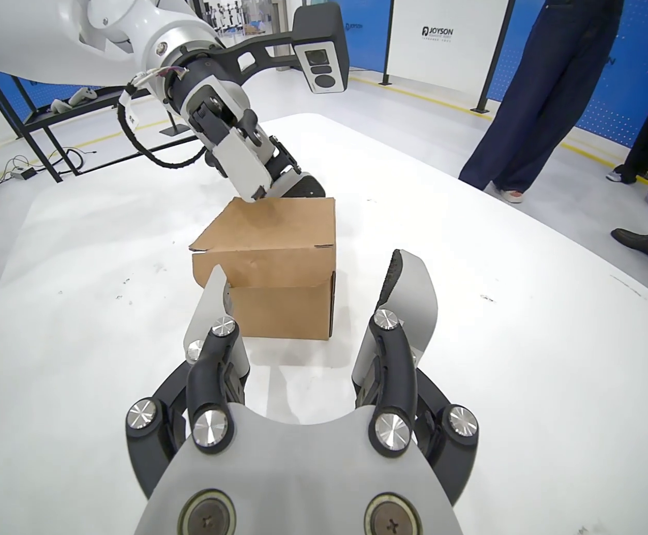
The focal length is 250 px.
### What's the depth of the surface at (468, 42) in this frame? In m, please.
2.260 metres

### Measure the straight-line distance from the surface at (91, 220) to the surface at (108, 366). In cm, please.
25.0 centimetres

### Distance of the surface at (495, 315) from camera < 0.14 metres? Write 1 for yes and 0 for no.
0

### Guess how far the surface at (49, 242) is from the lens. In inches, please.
11.4 inches

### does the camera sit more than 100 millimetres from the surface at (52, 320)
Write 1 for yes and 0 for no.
1

